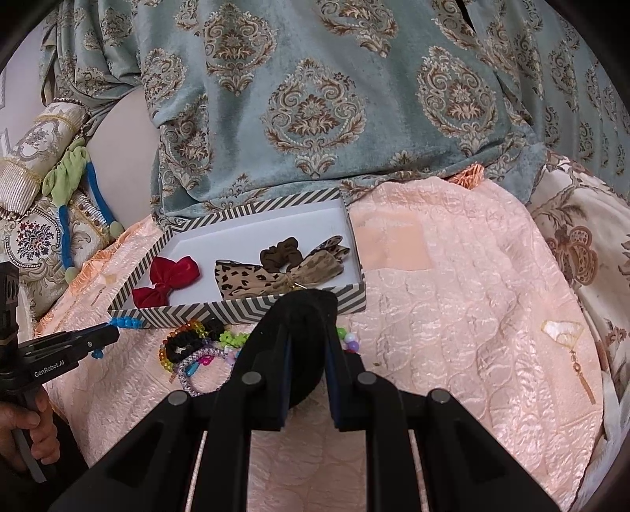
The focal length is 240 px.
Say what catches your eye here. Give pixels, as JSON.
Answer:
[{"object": "blue bracelet", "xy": [125, 323]}]

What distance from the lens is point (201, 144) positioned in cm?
50.3

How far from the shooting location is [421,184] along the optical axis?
0.313 meters

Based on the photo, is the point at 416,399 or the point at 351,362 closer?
the point at 416,399

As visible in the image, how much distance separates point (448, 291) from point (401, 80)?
0.382 m

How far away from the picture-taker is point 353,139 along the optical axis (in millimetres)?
395

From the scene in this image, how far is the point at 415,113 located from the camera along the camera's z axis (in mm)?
337

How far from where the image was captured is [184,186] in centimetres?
51.1

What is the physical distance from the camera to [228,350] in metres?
0.194

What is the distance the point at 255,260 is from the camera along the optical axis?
1.047ft

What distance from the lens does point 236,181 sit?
49.5 centimetres

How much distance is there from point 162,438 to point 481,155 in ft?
1.821

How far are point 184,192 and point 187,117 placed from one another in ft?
0.646

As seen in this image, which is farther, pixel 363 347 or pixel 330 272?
pixel 330 272

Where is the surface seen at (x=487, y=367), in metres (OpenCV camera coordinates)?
(0.134, 0.072, 0.128)

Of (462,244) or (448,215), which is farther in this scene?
(448,215)

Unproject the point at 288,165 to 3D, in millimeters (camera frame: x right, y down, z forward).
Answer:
(-32, -205, 445)

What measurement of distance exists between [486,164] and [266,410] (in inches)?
20.71
